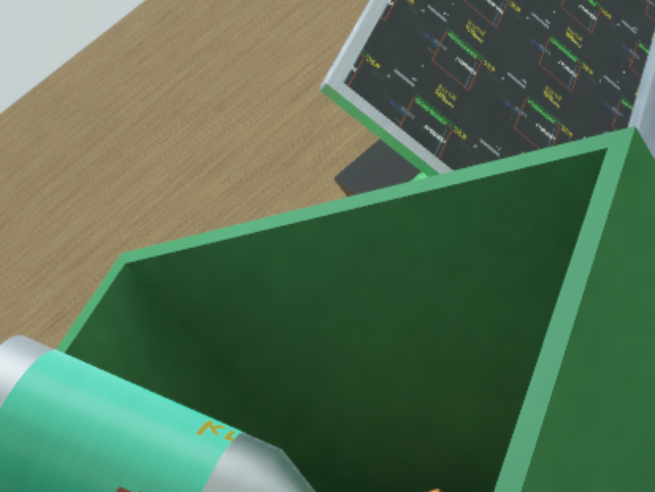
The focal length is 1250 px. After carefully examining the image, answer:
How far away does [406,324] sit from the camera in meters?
0.61

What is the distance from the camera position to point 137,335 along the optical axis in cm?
65.4

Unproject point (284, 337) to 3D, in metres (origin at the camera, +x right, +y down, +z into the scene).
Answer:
(-0.022, 0.047, 0.651)

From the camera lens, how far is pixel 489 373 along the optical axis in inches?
24.01

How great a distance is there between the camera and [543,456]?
1.264 feet

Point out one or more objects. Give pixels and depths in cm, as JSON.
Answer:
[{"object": "bottle", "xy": [145, 475], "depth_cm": 46.7}]

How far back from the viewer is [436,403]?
644 millimetres

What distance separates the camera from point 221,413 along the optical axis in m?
0.69

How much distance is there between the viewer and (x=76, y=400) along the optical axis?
47.9 centimetres

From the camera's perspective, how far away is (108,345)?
640 mm
